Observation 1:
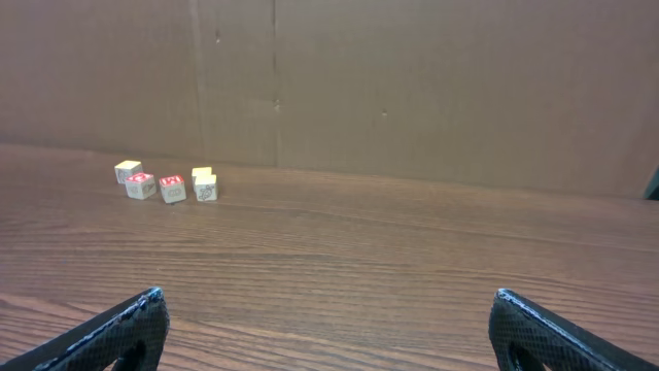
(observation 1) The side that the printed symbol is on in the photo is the left.
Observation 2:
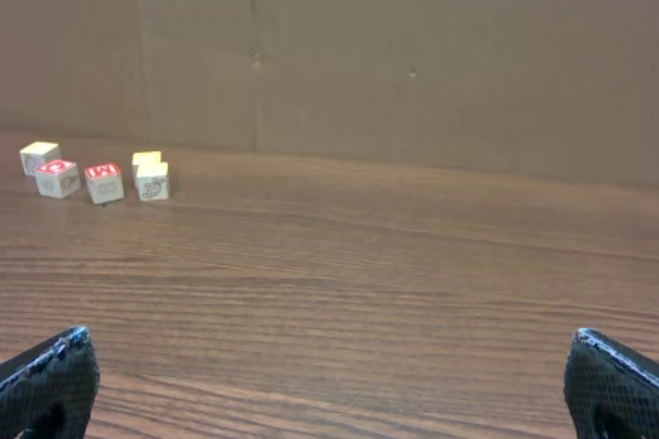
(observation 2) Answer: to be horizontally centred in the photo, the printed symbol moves right.
